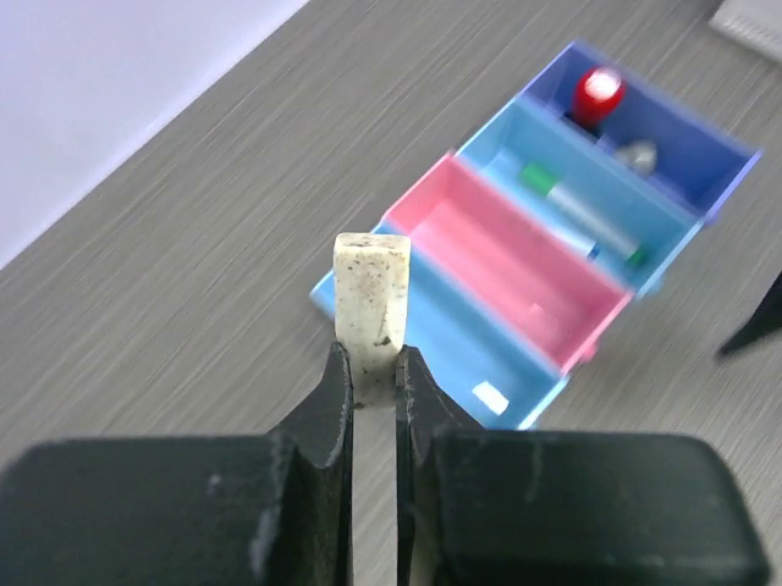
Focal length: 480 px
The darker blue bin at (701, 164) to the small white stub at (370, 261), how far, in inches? They're about 14.5 inches apart.
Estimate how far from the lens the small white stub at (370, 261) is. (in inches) Roughly 5.0 inches from the viewpoint.
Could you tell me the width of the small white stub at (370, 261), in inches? It measures about 0.8 inches.
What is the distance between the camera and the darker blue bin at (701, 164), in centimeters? 37.8 centimeters or so.
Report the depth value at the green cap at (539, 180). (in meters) I'd estimate 0.414 meters.
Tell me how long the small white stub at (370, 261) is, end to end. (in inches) I'd guess 2.0 inches.
